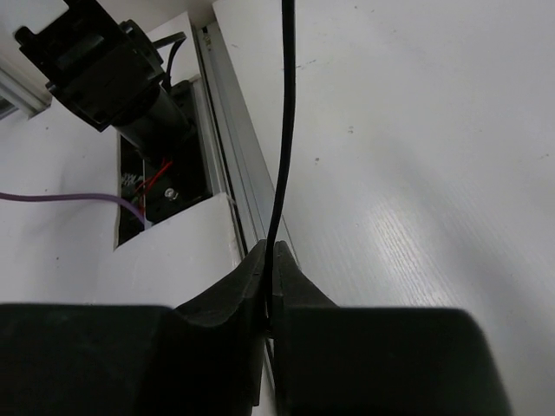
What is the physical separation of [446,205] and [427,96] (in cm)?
10.9

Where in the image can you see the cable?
(284,121)

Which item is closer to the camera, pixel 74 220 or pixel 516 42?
pixel 516 42

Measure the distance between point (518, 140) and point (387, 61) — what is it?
147 millimetres

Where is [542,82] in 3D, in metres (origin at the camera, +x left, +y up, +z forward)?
(-0.195, 0.093, 0.256)

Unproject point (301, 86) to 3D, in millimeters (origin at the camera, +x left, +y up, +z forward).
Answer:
(-17, 126, 358)

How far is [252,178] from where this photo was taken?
0.320 m

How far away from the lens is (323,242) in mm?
256

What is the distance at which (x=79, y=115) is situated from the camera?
282 millimetres

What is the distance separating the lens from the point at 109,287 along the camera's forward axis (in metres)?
0.308

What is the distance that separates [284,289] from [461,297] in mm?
158

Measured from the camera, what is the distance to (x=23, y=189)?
1.507ft

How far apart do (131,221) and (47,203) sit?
16.1 cm

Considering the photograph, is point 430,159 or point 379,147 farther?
point 379,147

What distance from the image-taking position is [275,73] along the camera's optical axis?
38.6 centimetres

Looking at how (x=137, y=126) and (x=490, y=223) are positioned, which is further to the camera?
(x=137, y=126)

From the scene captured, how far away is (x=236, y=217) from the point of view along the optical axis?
30.6 centimetres

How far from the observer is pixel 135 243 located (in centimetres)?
32.2
